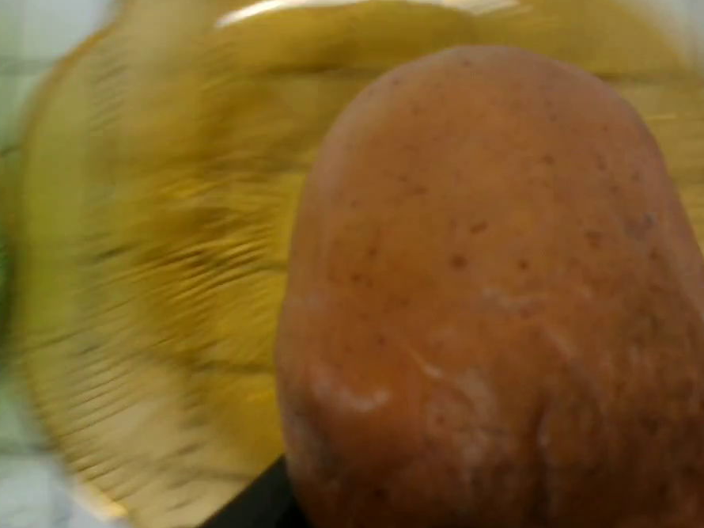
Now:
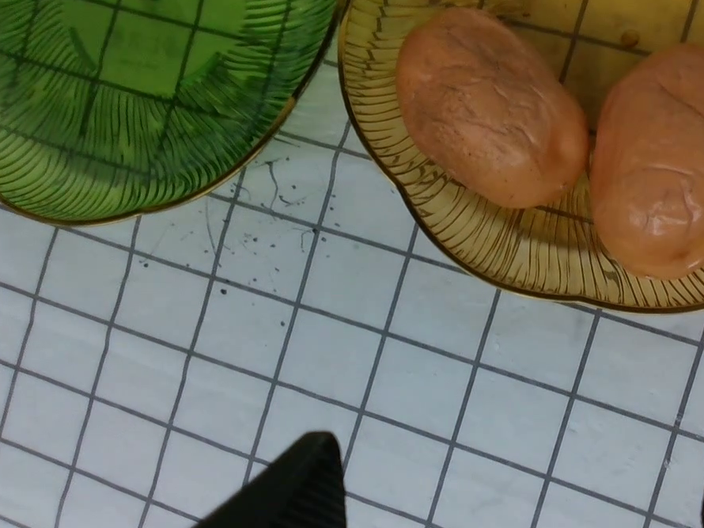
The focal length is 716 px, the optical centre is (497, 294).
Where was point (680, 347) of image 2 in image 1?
out of view
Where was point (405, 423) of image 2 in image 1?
out of view
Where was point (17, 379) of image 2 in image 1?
out of view
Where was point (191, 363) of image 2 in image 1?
out of view
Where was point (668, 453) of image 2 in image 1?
out of view
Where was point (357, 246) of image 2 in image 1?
out of view
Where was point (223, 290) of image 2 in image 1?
out of view
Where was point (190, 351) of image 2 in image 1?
out of view
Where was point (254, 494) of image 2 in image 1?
on the gripper
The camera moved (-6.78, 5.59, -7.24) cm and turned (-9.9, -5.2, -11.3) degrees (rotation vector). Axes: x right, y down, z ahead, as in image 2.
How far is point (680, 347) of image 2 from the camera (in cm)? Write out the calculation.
Same point in image 1: out of view, so can't triangulate
Depth by eye ≈ 32.7 cm
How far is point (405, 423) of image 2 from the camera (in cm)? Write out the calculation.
Same point in image 1: out of view, so can't triangulate
Depth by eye ≈ 35.0 cm
